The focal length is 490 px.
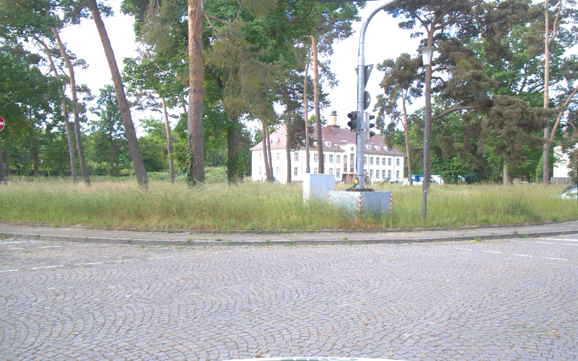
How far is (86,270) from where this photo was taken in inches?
325

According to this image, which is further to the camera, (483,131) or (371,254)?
(483,131)

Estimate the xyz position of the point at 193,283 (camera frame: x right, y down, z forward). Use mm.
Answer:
(-1508, 1522, 7337)

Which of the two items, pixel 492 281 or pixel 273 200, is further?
pixel 273 200

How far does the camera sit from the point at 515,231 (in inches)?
570

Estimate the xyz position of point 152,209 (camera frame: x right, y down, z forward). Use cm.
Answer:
(-422, 92, 1452)

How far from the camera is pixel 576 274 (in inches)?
316

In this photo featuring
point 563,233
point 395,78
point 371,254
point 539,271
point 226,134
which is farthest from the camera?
point 395,78

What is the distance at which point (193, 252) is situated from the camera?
10.8 metres

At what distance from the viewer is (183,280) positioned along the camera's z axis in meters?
7.46

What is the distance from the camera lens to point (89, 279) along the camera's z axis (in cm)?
750

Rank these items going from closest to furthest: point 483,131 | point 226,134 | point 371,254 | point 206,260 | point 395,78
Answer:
point 206,260 → point 371,254 → point 483,131 → point 226,134 → point 395,78

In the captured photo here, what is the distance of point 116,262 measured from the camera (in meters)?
9.23

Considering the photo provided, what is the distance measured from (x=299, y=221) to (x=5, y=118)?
12530 millimetres

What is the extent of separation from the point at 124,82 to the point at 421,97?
18.3 metres

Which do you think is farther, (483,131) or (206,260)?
(483,131)

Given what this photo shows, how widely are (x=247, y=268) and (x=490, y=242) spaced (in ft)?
25.0

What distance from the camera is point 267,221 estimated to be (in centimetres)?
1407

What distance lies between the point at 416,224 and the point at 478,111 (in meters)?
14.3

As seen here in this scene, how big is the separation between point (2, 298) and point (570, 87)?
73.0 metres

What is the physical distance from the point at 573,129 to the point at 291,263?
2756 inches

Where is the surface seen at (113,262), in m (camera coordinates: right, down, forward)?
(-3.41, 1.52, 9.16)

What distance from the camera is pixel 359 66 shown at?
604 inches
